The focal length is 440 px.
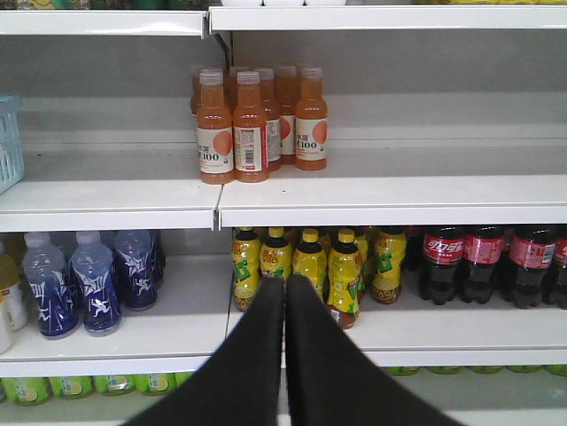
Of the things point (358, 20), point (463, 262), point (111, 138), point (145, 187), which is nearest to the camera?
point (358, 20)

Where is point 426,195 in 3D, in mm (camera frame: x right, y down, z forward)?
(250, -6, 760)

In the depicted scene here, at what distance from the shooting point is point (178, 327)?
35.42 inches

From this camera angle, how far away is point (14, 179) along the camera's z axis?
0.797 meters

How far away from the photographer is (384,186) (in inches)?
31.53

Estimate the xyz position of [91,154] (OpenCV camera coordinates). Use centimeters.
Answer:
(-41.8, -9.8, 97.4)

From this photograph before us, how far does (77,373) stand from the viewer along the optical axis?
32.30 inches

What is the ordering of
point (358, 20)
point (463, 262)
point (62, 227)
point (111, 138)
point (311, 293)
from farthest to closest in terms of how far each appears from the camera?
1. point (111, 138)
2. point (463, 262)
3. point (62, 227)
4. point (358, 20)
5. point (311, 293)

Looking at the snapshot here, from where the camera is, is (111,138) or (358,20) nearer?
(358,20)

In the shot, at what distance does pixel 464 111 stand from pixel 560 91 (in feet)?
0.698

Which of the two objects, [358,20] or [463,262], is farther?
[463,262]

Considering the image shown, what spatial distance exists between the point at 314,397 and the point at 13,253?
981 mm

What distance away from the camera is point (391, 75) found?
0.975m

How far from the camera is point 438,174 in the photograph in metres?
0.857

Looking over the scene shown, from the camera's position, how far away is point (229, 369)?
7.4 centimetres

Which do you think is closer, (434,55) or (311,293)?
(311,293)

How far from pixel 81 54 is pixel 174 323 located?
601 millimetres

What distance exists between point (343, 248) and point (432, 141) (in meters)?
0.383

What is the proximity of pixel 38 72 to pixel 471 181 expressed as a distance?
91.8 centimetres

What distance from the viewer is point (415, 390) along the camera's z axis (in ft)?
3.480

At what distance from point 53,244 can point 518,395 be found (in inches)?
42.64

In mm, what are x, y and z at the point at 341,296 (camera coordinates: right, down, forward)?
(117, 191, 860)

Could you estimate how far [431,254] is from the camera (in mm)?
919
